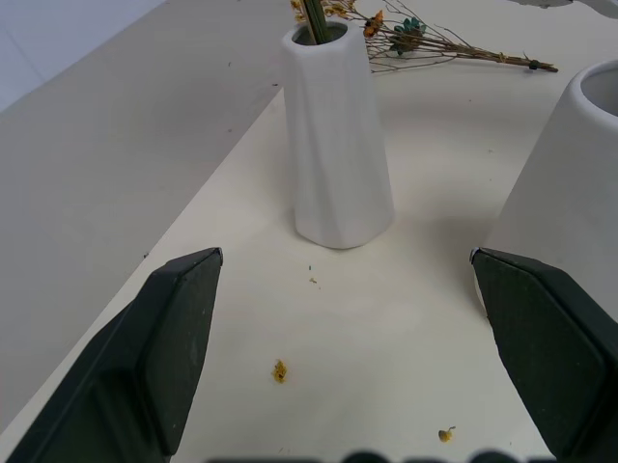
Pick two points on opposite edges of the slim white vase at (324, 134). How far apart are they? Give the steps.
Real span ≈ 5.8 cm
Edge pixels: (289, 138), (381, 130)
Span in pixels = √((381 - 289)² + (138 - 130)²) = 92 px
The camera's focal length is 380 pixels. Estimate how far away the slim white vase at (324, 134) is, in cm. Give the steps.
Distance = focal length · real span / span in pixels = 380 · 5.8 / 92 = 24.0 cm
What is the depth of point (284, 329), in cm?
25.4
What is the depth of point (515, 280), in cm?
8.3
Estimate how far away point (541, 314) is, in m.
0.073
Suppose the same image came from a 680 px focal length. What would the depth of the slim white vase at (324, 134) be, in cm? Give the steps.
Distance = focal length · real span / span in pixels = 680 · 5.8 / 92 = 42.9 cm
